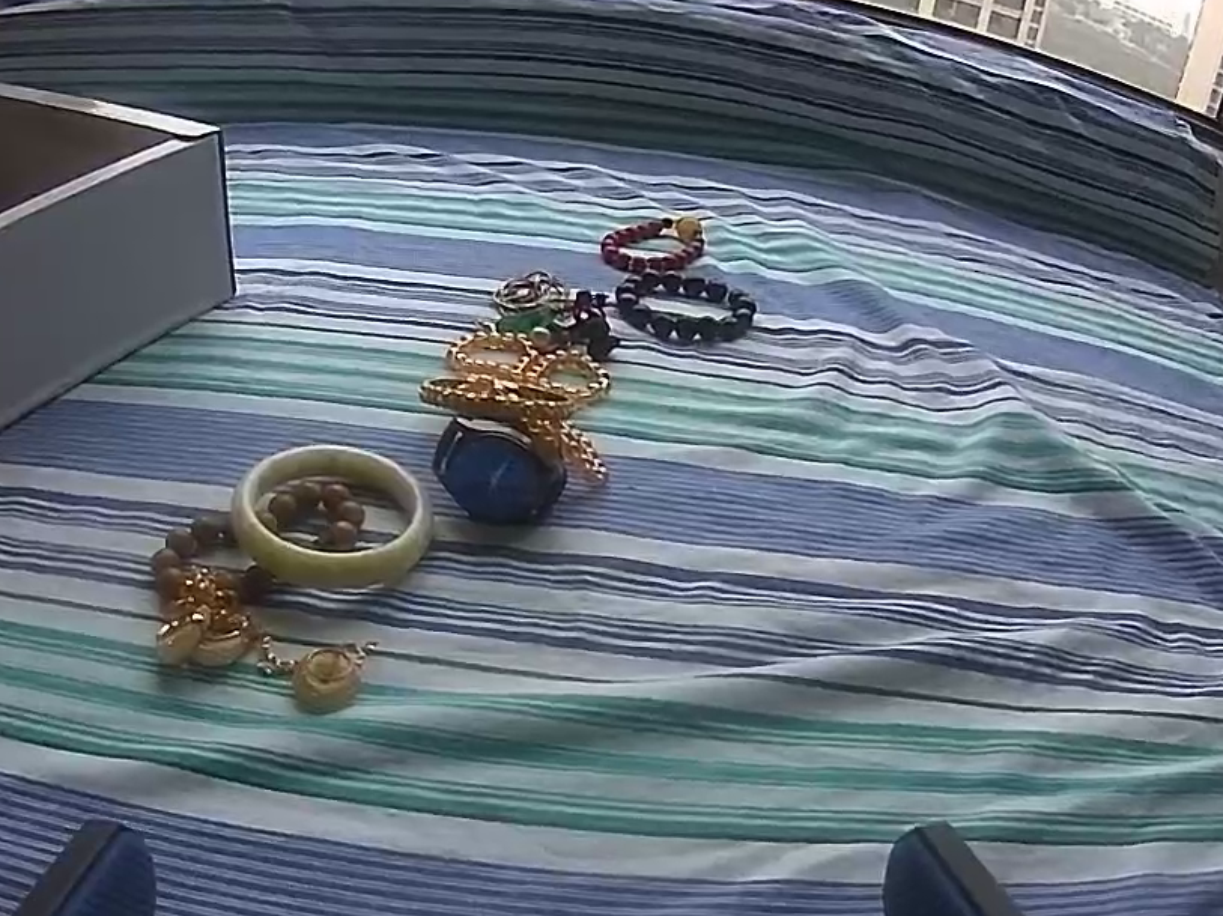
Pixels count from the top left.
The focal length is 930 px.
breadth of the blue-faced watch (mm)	50
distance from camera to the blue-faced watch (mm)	354
